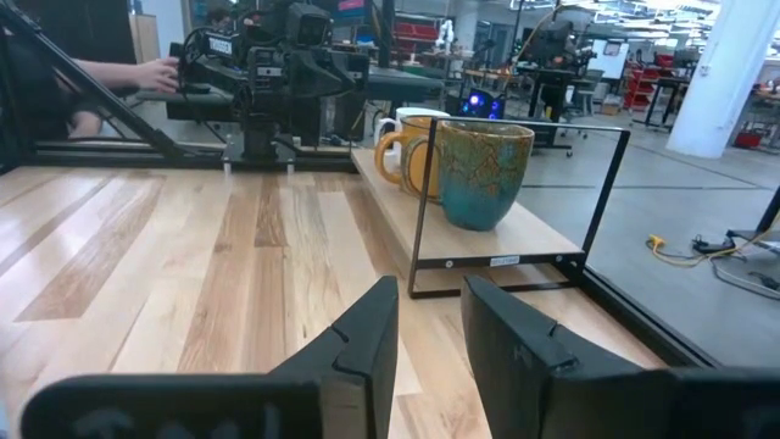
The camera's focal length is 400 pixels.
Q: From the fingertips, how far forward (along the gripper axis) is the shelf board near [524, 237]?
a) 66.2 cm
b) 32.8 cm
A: b
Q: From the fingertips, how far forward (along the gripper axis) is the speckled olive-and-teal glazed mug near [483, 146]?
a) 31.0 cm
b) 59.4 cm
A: a
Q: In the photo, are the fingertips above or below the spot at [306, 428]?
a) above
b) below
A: a
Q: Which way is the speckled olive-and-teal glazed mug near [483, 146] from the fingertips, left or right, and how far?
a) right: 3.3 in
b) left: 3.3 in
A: a
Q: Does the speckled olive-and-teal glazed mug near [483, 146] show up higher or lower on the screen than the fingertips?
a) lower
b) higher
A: b
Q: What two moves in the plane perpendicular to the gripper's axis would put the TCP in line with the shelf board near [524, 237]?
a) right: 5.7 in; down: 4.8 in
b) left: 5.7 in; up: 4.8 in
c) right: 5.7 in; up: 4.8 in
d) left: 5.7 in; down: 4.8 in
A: a
